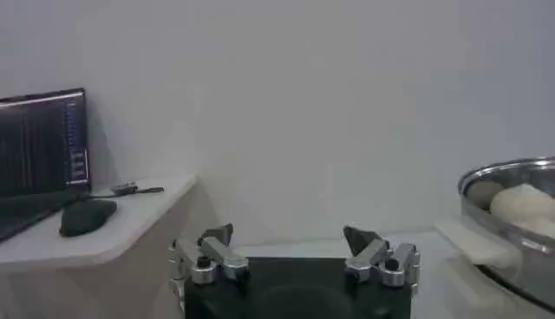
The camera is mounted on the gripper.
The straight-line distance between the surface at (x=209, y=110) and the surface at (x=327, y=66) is 292 mm.
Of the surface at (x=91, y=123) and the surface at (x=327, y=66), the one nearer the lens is the surface at (x=327, y=66).
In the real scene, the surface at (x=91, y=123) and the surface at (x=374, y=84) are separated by 701 mm, point to point.
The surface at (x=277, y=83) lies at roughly 654 mm from the camera.
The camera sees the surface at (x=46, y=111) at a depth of 703 mm.
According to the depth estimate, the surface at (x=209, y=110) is 687 mm from the camera.
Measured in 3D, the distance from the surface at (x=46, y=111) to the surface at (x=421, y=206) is 952 mm.
